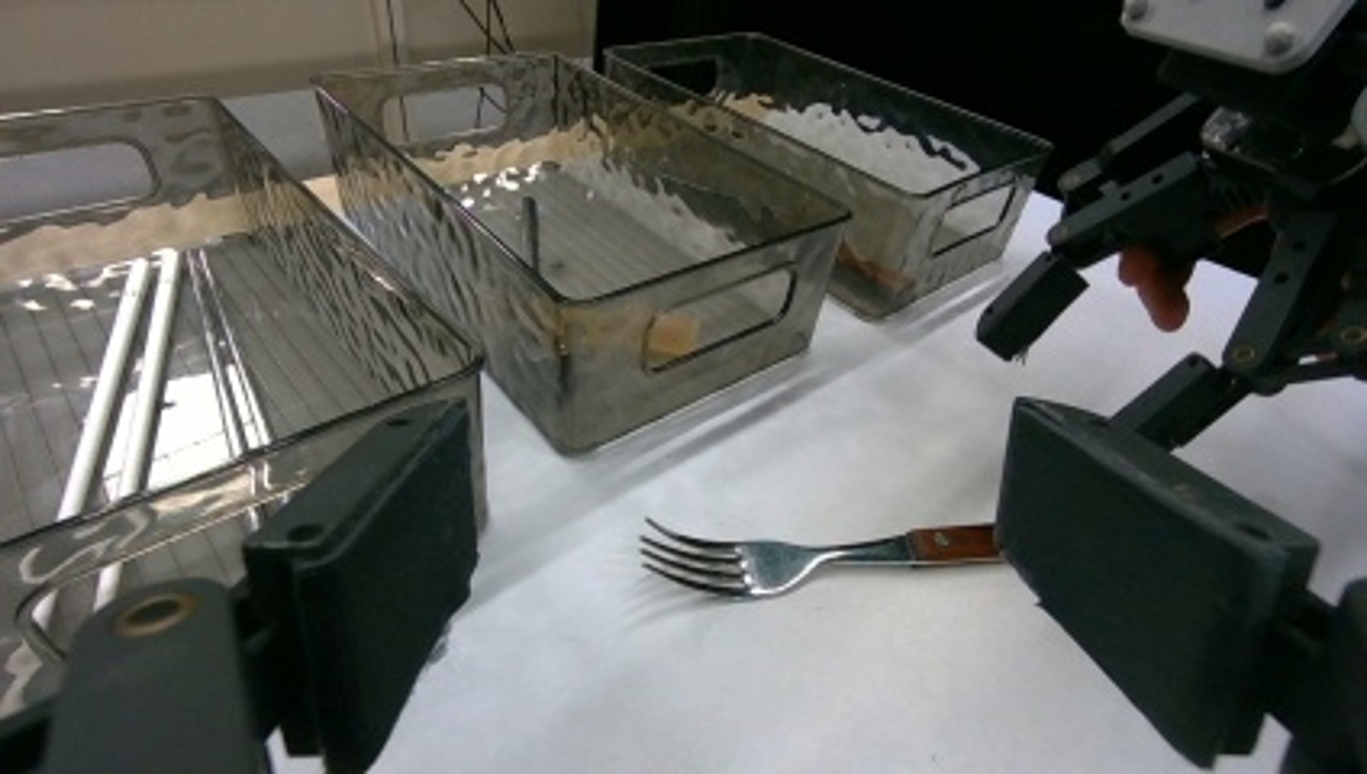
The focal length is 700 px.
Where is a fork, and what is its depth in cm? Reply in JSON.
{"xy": [733, 569], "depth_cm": 25.1}
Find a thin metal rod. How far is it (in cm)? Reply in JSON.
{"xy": [91, 443], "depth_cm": 25.4}
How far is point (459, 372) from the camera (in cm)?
20.2
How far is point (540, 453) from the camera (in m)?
0.286
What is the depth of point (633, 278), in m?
0.392
